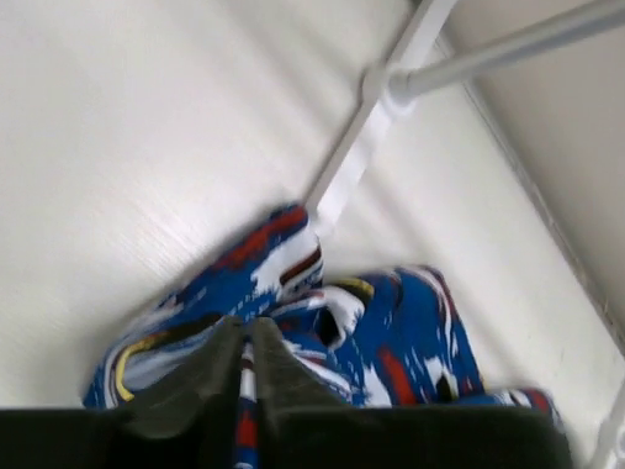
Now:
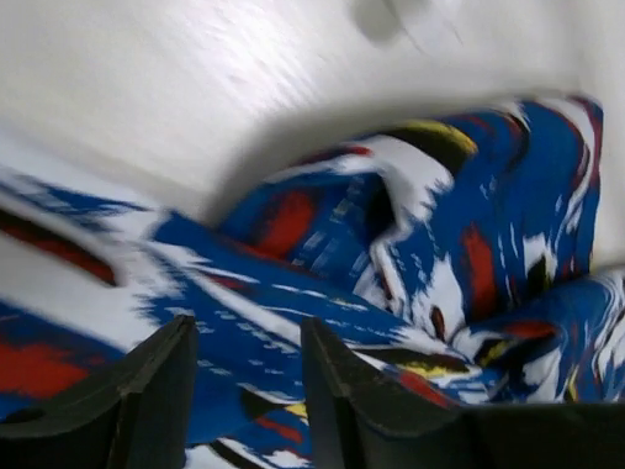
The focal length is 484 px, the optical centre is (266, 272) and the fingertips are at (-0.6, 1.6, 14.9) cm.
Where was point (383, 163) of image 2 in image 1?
[330, 300]
